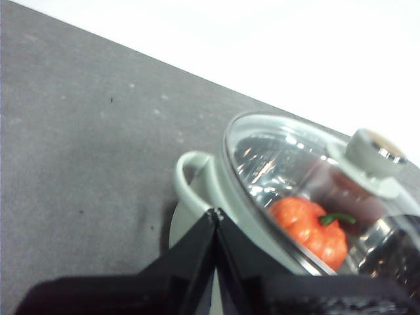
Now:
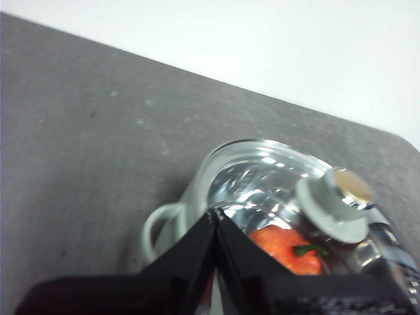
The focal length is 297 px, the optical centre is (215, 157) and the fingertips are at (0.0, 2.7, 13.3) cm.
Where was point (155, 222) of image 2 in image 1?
[186, 165]
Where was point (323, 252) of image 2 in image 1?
[350, 220]
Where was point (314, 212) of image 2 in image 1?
[348, 168]
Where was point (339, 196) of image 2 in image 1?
[375, 148]
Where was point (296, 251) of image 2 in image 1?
[323, 219]
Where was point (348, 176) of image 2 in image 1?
[379, 135]
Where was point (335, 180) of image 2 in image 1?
[367, 136]
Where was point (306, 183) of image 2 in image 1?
[336, 147]
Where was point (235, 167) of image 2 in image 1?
[253, 147]
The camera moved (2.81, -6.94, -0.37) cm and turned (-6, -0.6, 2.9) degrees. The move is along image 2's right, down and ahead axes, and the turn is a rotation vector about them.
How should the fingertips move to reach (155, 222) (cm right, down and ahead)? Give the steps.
Same point in image 1: (186, 165)
Lens distortion: small
Without the rotation = (186, 165) rotated by (6, 0.6, -2.9) degrees = (189, 135)
Parallax in y = 135 - 222 = -87 px
Pixels from centre = 135 - 157 = -22 px
Depth = (focal length * move down - pixels from centre * move ahead) / parallax = (297 * (-6.94) - (-22) * (-0.37)) / (-87) = (-2061.18 - 8.14) / (-87) = -2069.32 / (-87) = 23.8 cm
Right of the camera = (x - centre x) * depth / focal length = (155 - 215) * 23.8 / 297 = -4.8 cm
Down from the camera = (y - centre y) * depth / focal length = (222 - 157) * 23.8 / 297 = 5.2 cm
From the fingertips = (right, down, depth) - fingertips = (-4.8, 5.2, 23.8) - (0.0, 2.7, 13.3) = (-4.8, 2.5, 10.5) cm
Between the fingers? no
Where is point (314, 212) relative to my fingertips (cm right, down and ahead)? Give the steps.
Same point in image 1: (348, 168)
Lens distortion: small
Without the rotation = (348, 168) rotated by (6, 0.6, -2.9) degrees = (352, 130)
Parallax in y = 130 - 212 = -82 px
Pixels from centre = 130 - 157 = -27 px
Depth = (focal length * move down - pixels from centre * move ahead) / parallax = (297 * (-6.94) - (-27) * (-0.37)) / (-82) = (-2061.18 - 9.99) / (-82) = -2071.17 / (-82) = 25.3 cm
Right of the camera = (x - centre x) * depth / focal length = (314 - 215) * 25.3 / 297 = 8.4 cm
Down from the camera = (y - centre y) * depth / focal length = (212 - 157) * 25.3 / 297 = 4.7 cm
From the fingertips = (right, down, depth) - fingertips = (8.4, 4.7, 25.3) - (0.0, 2.7, 13.3) = (8.4, 2.0, 12.0) cm
Between the fingers? no
